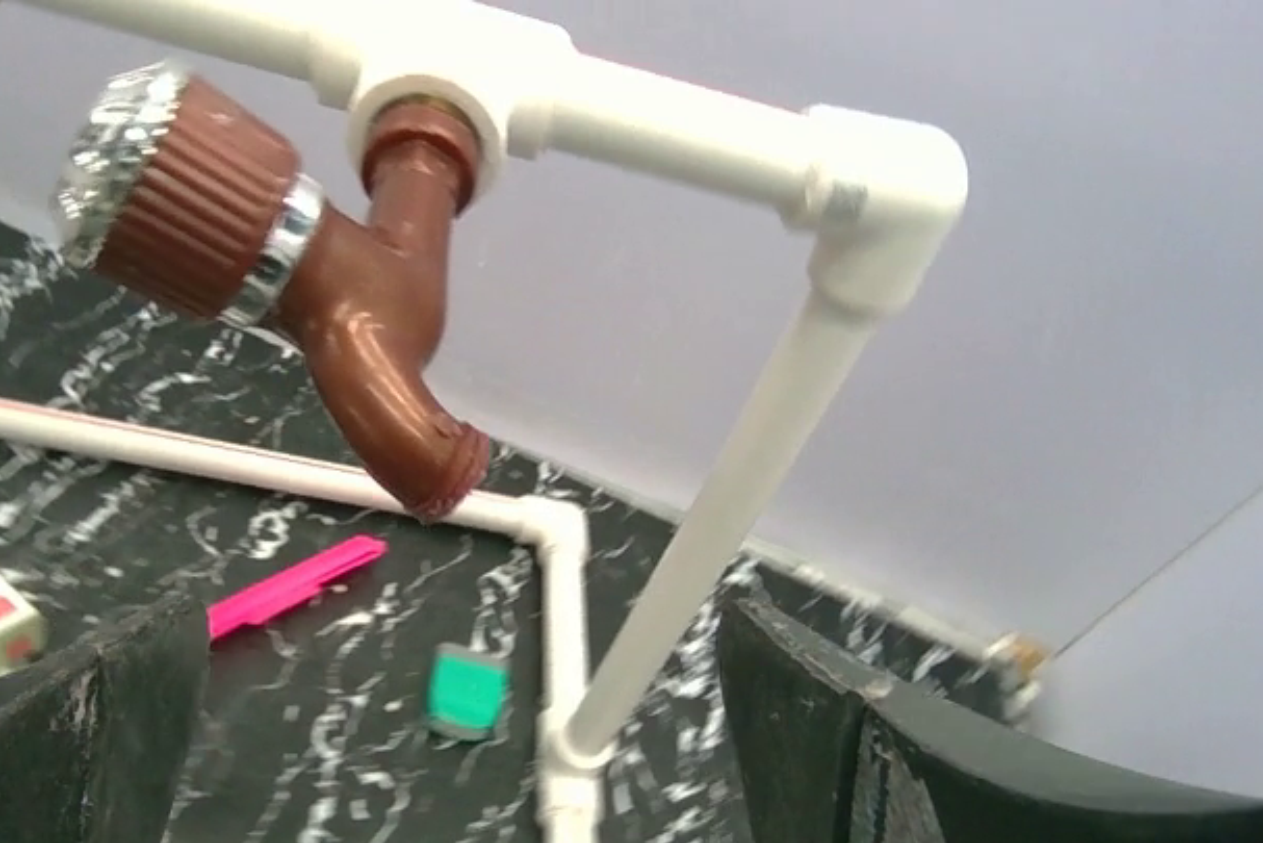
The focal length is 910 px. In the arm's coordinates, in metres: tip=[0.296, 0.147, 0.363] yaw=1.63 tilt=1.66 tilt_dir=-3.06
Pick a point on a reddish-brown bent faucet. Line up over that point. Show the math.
Reddish-brown bent faucet: at (202, 223)
Where the gripper would land: below the image
Error right in the image ~ -0.051 m
Error up in the image ~ 0.040 m
Image right, in the arm's axes = (cos(yaw), sin(yaw)) = (cos(1.63), sin(1.63)) = (-0.059, 0.998)
Image up, in the arm's axes = (-sin(yaw), cos(yaw)) = (-0.998, -0.059)
Move = error right * image right + error up * image up = -0.051 * (-0.059, 0.998) + 0.040 * (-0.998, -0.059) = (-0.037, -0.053) m
Target = tip + move = (0.296, 0.147) + (-0.037, -0.053) = (0.259, 0.094) m
Distance to move = sqrt((-0.037)**2 + (-0.053)**2) = 0.065 m
Lined up before the move (within 0.02 m)? 0.065 >= 0.02, so no
